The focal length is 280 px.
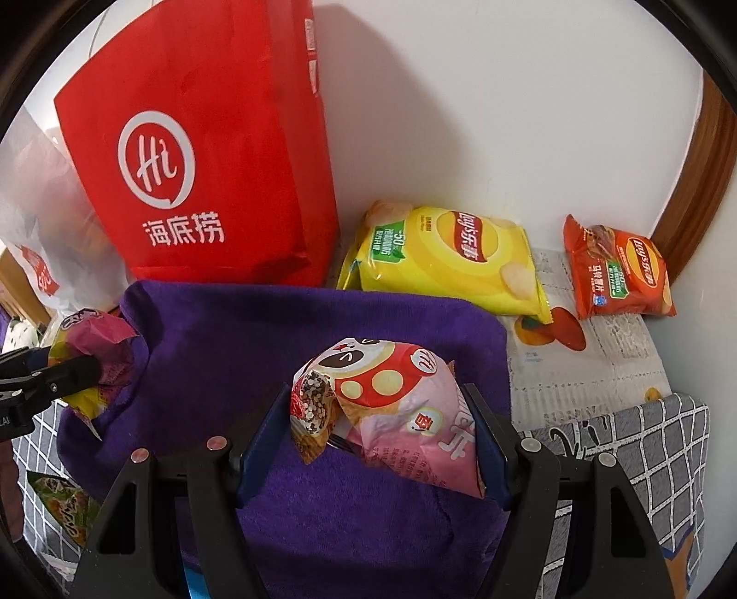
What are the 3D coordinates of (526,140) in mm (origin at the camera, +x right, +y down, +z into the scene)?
(150, -170, 212)

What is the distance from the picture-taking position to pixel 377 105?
0.666 feet

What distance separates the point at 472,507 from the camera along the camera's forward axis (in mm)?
115

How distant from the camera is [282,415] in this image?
0.334 ft

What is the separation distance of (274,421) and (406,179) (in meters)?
0.251

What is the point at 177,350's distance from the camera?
210 mm

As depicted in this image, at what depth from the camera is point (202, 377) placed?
0.641 feet

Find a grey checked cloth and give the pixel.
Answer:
(645, 452)

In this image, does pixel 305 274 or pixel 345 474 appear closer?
pixel 345 474

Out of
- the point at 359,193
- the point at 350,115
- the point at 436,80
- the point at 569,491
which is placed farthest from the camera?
the point at 359,193

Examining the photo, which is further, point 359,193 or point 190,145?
point 359,193

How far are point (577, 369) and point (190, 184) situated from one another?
1.125ft

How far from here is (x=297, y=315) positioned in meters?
0.217

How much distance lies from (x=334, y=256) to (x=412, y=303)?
106mm

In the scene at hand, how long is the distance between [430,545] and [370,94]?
13.18 inches

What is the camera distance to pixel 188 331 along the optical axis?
8.73 inches

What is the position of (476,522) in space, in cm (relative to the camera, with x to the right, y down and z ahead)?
(5.1, 10.5, 10.7)

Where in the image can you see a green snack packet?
[60, 507]

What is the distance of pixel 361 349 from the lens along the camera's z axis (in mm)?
107
